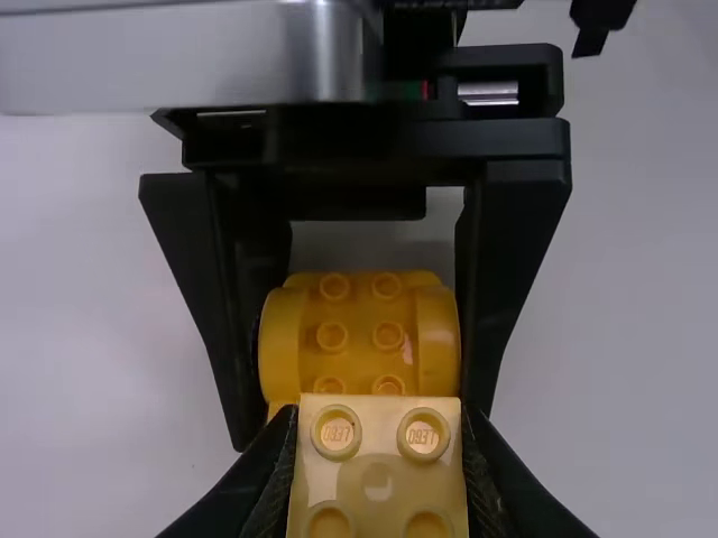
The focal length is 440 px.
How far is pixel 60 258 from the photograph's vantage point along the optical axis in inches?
6.75

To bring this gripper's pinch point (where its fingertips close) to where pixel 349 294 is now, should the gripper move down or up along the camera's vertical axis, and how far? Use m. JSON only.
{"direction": "up", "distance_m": 0.028}

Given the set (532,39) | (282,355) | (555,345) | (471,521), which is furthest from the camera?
(532,39)

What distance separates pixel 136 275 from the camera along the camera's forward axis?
0.167 metres

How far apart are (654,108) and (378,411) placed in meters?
0.222

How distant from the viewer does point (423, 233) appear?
0.177m

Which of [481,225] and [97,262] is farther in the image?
[97,262]

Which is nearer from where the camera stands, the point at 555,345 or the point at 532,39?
the point at 555,345

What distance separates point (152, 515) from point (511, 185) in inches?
5.21

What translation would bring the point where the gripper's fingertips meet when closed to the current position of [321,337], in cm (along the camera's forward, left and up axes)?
(2.9, 1.4, 1.6)

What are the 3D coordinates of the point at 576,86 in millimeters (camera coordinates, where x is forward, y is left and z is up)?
(226, -108, 97)

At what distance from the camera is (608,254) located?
0.171 metres

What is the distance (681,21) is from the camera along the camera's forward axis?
0.256 metres

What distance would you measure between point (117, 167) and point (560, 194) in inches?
7.45

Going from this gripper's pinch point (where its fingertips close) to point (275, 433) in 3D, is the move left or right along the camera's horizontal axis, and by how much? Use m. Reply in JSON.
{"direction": "left", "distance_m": 0.017}

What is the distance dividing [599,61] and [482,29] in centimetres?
6.7

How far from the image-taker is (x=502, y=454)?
7.0 cm

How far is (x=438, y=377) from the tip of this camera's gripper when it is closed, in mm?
30

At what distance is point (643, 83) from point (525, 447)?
0.203 meters

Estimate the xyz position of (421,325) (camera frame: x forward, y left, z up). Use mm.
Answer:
(120, -14, -14)

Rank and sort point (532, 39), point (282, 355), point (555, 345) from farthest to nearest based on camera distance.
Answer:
point (532, 39), point (555, 345), point (282, 355)

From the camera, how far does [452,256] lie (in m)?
0.171

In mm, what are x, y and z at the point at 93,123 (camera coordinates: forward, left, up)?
(212, 134, 73)

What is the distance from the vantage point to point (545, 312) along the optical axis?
15.9 cm

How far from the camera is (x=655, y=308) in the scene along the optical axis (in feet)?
0.522

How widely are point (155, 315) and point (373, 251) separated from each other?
0.084 meters

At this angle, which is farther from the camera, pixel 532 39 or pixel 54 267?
pixel 532 39
